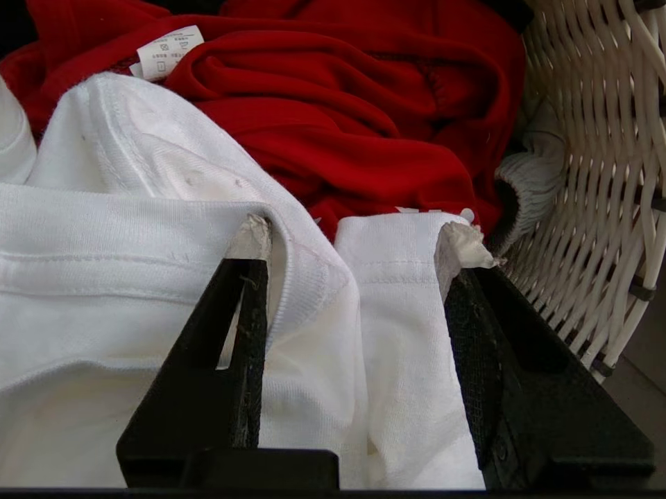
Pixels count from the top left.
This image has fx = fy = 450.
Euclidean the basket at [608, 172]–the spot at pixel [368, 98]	0.121m.
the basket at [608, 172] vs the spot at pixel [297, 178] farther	The basket at [608, 172].
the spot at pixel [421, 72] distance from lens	0.189m.
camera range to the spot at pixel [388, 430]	0.134m.
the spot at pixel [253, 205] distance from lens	0.111m.
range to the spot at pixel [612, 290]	0.208m.
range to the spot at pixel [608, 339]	0.208m.
